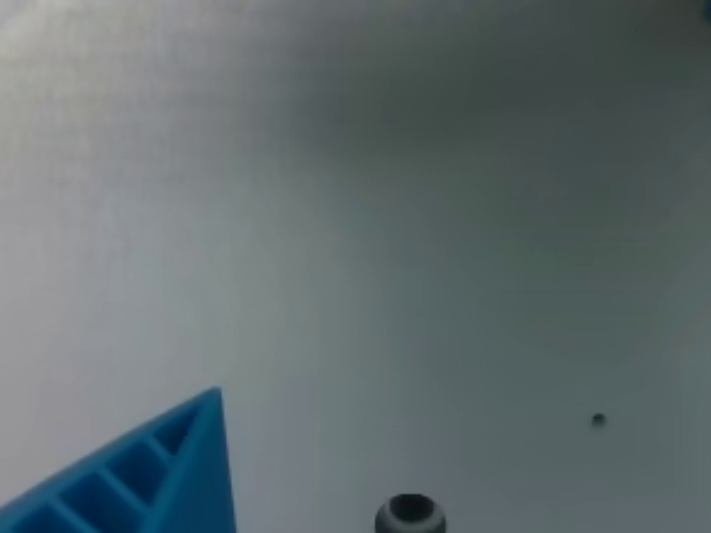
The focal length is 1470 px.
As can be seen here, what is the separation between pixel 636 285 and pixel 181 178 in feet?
0.434

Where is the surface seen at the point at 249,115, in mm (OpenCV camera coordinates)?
(-28, -41, 406)

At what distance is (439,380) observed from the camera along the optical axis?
1.433ft

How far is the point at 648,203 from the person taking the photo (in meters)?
0.409

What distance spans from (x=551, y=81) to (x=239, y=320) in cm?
11.4

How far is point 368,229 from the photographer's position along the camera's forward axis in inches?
16.46

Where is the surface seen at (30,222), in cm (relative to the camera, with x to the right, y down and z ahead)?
(-9.0, -1.2, 42.3)

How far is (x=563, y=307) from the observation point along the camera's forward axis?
0.424 m

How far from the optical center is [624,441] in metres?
0.442

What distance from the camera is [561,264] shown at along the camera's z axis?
1.373ft

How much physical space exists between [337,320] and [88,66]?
9.8 centimetres

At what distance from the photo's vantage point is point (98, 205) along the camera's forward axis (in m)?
0.420

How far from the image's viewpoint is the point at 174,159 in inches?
16.25

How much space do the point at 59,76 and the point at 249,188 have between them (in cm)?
5.7

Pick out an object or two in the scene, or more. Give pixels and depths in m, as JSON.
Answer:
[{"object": "grey metal table", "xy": [451, 203], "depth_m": 0.413}]
